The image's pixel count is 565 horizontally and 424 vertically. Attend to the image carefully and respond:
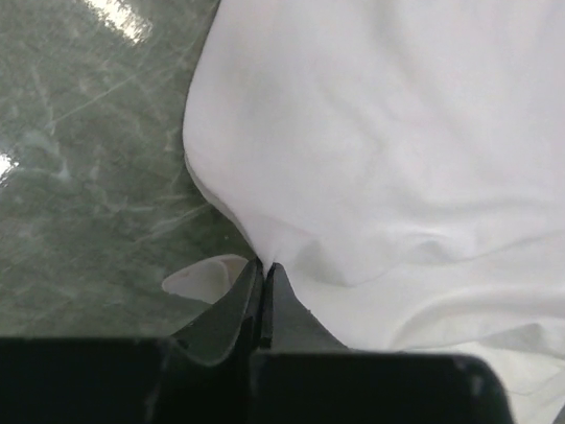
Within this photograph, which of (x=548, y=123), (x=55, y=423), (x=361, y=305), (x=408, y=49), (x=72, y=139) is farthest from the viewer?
(x=548, y=123)

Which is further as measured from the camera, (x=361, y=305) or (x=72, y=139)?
(x=361, y=305)

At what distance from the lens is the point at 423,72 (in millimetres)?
224

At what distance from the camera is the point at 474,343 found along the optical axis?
0.28m

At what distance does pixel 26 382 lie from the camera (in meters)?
0.03

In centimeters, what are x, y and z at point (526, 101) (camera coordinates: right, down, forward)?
(15.5, -7.0, 25.8)

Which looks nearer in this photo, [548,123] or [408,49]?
[408,49]

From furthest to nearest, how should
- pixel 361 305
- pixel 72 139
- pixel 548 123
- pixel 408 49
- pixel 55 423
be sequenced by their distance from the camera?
pixel 548 123, pixel 361 305, pixel 408 49, pixel 72 139, pixel 55 423

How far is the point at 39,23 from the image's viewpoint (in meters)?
0.16

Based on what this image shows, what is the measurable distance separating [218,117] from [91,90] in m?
0.06

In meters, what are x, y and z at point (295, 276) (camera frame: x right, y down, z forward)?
(0.007, 0.035, 0.223)

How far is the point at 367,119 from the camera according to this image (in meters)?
0.22

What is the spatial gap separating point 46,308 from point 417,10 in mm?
234

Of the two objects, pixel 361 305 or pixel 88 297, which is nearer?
pixel 88 297

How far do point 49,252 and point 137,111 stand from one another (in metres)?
0.07

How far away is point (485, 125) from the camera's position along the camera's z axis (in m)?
0.24

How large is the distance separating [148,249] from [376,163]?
0.13 metres

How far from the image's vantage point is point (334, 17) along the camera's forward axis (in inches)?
7.90

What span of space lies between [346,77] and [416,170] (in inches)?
2.61

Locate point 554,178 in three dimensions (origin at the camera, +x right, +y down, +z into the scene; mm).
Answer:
(181, -23, 269)

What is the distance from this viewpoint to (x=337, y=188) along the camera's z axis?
8.73 inches

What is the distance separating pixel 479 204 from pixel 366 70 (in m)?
0.11

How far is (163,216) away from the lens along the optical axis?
0.20 m
